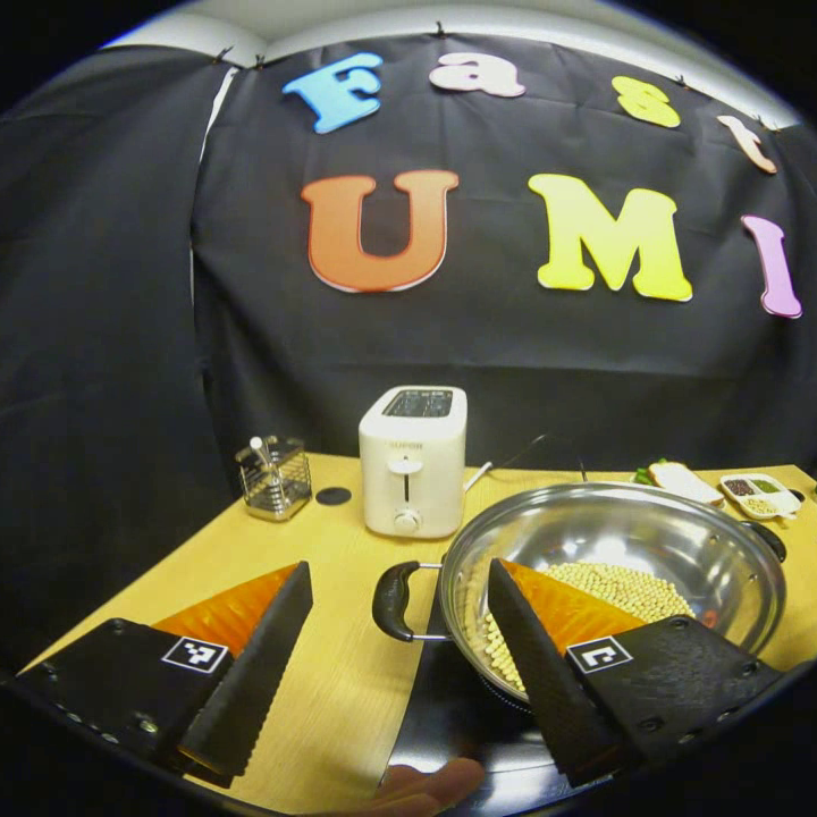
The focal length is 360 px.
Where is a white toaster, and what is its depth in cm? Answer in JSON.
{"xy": [414, 423], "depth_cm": 38.6}
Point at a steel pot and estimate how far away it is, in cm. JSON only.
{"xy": [616, 523], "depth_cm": 29.6}
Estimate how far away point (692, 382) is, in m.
0.58
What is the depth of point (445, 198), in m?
0.58
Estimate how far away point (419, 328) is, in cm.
64.2
